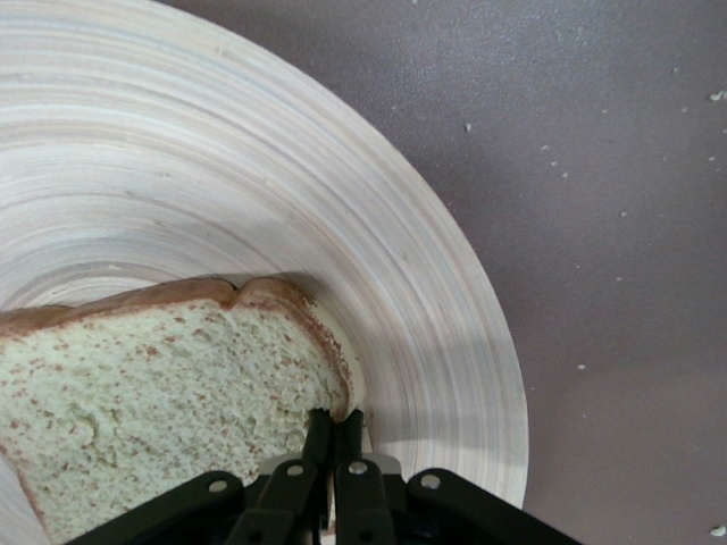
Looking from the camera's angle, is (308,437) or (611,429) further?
(611,429)

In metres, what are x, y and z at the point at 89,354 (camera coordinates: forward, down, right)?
(0.152, 0.028, -0.097)

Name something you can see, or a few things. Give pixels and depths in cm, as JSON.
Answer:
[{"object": "plate", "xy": [227, 172], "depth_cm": 13.9}, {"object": "bread", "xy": [148, 385], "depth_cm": 15.3}]

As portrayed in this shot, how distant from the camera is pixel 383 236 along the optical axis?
13.4 centimetres

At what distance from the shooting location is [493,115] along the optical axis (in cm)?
15.6

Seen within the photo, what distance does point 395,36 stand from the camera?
0.492ft

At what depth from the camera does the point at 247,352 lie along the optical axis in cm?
14.7

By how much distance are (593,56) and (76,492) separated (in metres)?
0.251

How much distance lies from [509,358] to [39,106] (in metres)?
0.163

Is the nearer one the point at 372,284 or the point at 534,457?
the point at 372,284

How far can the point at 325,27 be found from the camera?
5.92 inches

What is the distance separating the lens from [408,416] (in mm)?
158

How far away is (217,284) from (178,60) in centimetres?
7.2

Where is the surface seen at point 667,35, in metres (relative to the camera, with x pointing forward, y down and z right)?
(0.147, -0.080, 0.101)

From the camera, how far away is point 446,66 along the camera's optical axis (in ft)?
0.499

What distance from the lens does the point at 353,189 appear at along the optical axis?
0.129 m

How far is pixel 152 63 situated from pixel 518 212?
5.13 inches

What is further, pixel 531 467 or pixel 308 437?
pixel 531 467
